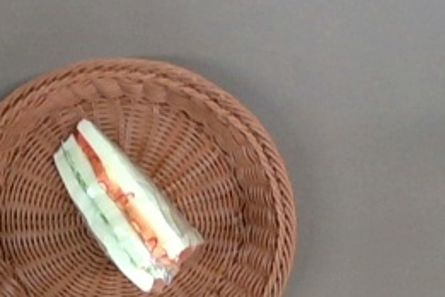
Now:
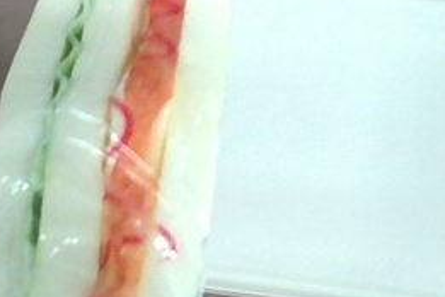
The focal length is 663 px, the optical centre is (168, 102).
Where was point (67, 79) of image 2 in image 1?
out of view
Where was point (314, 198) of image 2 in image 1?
out of view
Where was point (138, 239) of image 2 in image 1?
out of view
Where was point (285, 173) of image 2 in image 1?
out of view
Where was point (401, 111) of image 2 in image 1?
out of view
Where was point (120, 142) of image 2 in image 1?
out of view
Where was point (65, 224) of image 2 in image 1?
out of view
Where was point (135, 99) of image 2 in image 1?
out of view
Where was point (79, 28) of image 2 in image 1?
out of view
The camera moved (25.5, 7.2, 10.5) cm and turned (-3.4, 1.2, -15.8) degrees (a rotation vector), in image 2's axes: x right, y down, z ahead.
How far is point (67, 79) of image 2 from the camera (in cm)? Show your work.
Match in image 1: out of view, so can't triangulate
Depth by eye ≈ 15.3 cm
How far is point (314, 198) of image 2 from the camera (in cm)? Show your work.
Match in image 1: out of view, so can't triangulate
Depth by eye ≈ 52.8 cm
